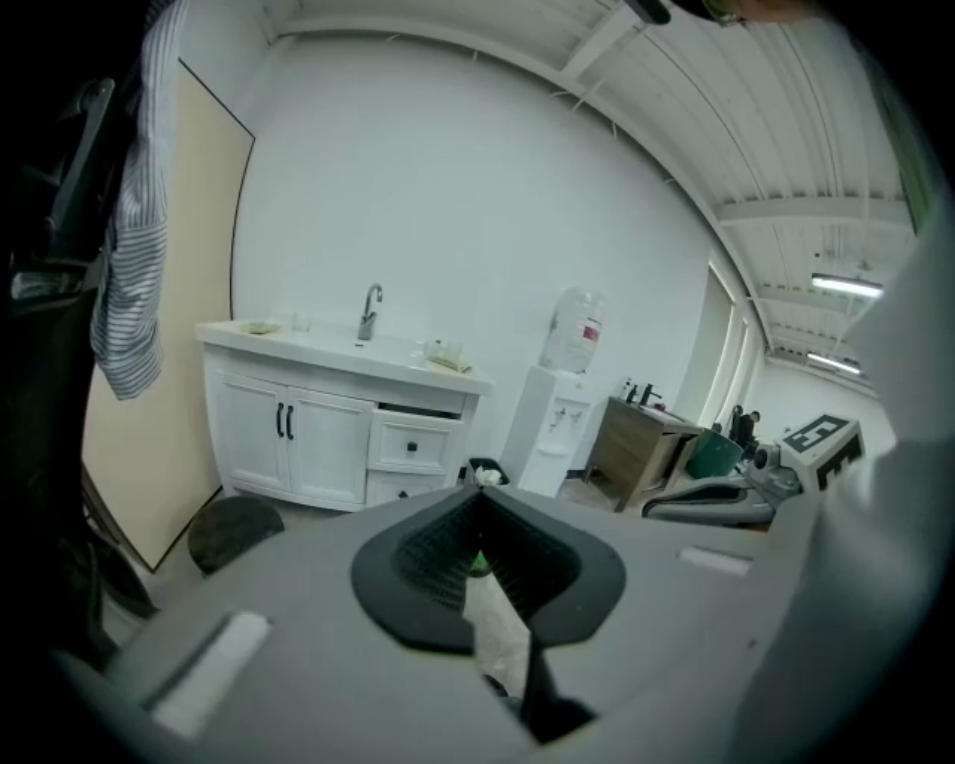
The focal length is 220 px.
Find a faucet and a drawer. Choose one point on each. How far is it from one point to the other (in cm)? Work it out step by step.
Faucet: pixel (366, 327), depth ≈ 92.0 cm
Drawer: pixel (415, 443), depth ≈ 68.7 cm
Difference across the image ≈ 52.4 cm
Depth difference = 92.0 − 68.7 = 23.3 cm
Total distance = √(difference across the image² + depth difference²) = √(52.4² + 23.3²) = 57.3 cm
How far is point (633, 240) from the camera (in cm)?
125.1
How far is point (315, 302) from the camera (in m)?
0.91
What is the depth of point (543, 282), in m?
1.18
